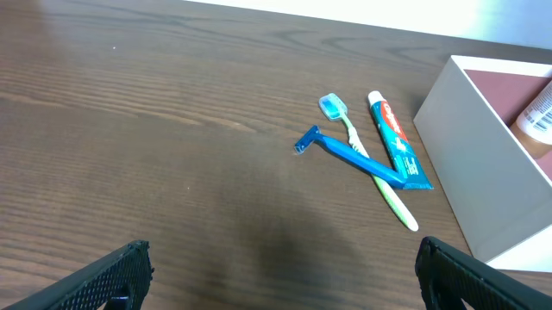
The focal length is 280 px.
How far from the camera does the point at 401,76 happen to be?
432mm

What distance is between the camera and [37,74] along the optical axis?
0.354 m

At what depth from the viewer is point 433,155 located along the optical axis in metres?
0.309

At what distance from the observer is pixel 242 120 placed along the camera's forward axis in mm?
328

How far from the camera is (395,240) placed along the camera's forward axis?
24.2cm

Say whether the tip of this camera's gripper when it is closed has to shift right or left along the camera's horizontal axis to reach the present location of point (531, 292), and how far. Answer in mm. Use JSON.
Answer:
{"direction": "right", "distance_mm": 56}

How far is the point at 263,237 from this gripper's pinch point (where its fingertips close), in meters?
0.143

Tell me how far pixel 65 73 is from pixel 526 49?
793 mm

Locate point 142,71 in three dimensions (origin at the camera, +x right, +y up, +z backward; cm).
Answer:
(-18.4, 11.4, -37.7)

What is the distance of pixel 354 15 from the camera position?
21.60 inches

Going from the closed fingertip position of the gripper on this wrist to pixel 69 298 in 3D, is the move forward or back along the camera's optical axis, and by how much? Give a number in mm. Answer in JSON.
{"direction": "back", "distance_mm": 33}

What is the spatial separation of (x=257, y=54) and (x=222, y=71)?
0.073 meters

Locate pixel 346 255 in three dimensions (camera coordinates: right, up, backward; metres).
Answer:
(0.056, -0.082, -0.230)

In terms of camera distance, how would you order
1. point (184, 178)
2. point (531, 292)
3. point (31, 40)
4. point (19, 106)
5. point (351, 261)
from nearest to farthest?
point (531, 292) → point (351, 261) → point (184, 178) → point (19, 106) → point (31, 40)

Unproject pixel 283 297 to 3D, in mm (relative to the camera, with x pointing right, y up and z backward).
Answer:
(4, -104, -204)

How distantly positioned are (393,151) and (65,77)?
410 mm

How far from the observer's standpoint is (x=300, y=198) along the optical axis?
0.263m

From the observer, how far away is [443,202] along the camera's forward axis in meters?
0.274

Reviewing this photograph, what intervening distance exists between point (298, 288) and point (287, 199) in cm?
7.9

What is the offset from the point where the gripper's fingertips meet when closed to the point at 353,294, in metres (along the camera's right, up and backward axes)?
(0.057, -0.071, -0.114)

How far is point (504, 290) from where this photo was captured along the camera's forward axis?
61 mm

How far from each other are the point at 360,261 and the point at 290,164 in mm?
113

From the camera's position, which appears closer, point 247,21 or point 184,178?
point 184,178

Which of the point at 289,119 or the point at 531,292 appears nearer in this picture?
the point at 531,292

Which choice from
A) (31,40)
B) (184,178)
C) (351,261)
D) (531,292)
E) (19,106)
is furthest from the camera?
(31,40)

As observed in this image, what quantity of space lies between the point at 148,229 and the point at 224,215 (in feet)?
0.204
